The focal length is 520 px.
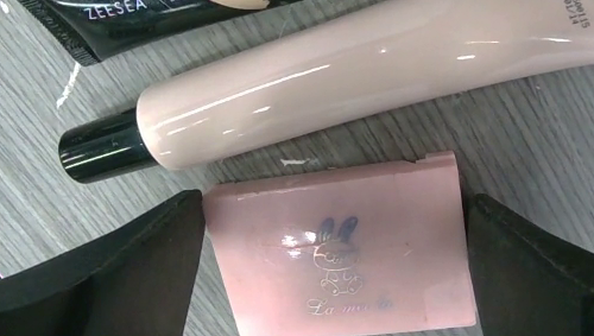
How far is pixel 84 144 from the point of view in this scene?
0.462 ft

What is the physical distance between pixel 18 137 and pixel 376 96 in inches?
4.53

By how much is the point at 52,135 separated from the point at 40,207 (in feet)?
0.09

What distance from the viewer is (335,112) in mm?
125

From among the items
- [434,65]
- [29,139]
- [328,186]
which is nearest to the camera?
[434,65]

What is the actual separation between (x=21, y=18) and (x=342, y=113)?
98 mm

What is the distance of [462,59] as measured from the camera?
0.12 meters

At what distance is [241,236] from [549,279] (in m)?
0.09

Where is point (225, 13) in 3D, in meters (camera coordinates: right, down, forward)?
(-0.017, -0.038, 0.125)

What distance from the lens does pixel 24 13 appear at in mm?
151

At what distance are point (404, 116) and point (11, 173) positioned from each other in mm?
126

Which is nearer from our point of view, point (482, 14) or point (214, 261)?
point (482, 14)

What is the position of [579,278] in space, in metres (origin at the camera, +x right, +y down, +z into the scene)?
(0.046, 0.018, 0.081)

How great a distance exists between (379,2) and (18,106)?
115 millimetres

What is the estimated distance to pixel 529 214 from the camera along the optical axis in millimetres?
145

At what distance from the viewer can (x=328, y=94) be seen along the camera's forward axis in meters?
0.12

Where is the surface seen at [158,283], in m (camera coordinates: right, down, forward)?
(-0.030, 0.025, 0.116)

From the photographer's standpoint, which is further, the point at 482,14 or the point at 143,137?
the point at 143,137

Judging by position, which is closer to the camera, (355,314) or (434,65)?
(434,65)

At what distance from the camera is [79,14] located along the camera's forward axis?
0.13 meters

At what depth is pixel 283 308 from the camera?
0.15 metres

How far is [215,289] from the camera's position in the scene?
0.17 m

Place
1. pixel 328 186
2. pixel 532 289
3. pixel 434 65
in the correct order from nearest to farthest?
1. pixel 532 289
2. pixel 434 65
3. pixel 328 186
